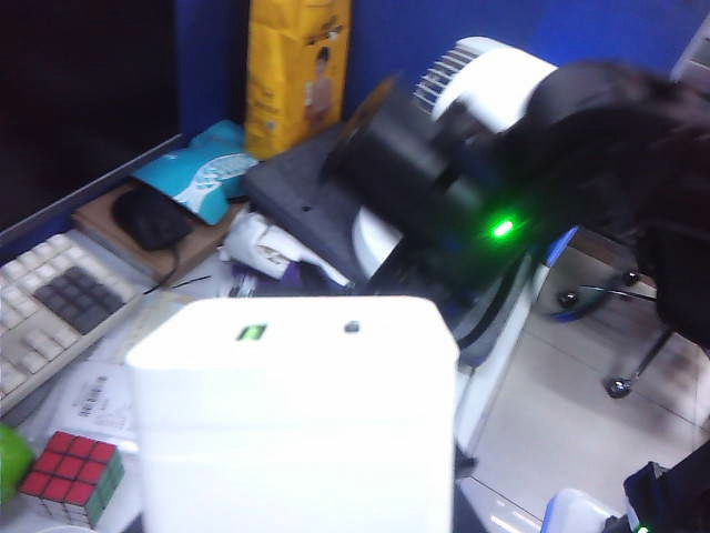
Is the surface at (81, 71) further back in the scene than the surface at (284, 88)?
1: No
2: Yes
1
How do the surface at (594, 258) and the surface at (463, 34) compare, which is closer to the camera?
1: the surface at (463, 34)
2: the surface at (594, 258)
1
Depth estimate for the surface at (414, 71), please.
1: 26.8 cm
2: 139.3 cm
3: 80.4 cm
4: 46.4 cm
3
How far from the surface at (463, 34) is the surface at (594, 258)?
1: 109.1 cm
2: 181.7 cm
2
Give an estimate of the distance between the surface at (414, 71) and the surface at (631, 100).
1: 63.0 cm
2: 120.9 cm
1
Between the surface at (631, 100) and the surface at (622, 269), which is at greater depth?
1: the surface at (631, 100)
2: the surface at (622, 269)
2
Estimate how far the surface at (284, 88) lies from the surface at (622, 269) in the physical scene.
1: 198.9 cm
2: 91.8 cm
1
